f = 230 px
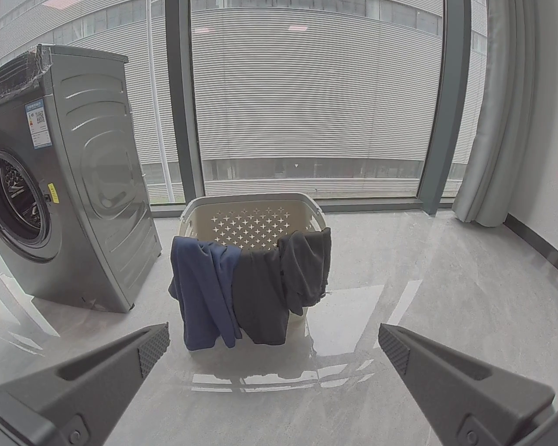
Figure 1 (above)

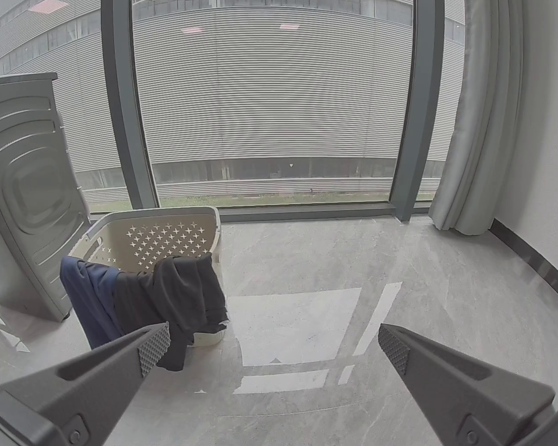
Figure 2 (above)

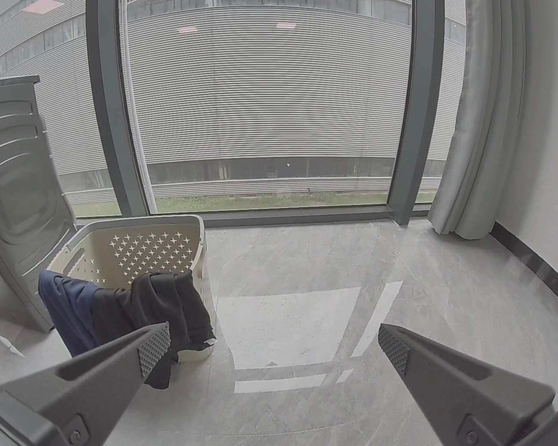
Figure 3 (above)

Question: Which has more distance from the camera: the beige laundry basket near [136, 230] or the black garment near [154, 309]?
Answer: The farther one is the beige laundry basket.

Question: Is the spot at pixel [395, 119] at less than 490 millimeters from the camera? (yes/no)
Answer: no

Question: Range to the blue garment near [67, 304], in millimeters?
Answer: I'd estimate 341 millimeters.

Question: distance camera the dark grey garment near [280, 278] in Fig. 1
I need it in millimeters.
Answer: I'd say 527 millimeters.

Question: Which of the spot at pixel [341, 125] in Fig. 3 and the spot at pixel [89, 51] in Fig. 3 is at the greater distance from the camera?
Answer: The spot at pixel [341, 125] in Fig. 3 lies farther out.

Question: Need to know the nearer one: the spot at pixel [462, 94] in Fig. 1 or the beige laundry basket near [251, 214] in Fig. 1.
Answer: That's the beige laundry basket near [251, 214] in Fig. 1.

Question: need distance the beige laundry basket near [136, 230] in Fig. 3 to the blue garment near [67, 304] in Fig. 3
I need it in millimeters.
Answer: Looks like 288 millimeters.

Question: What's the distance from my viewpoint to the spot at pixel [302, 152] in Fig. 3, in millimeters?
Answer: The depth is 1133 millimeters.

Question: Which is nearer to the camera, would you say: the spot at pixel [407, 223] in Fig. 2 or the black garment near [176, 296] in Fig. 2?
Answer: Going with the black garment near [176, 296] in Fig. 2.

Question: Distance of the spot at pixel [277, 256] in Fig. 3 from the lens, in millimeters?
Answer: Approximately 1015 millimeters.

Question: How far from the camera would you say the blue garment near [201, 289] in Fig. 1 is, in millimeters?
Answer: Around 503 millimeters.

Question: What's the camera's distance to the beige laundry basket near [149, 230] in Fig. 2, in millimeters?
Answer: 648 millimeters, roughly.

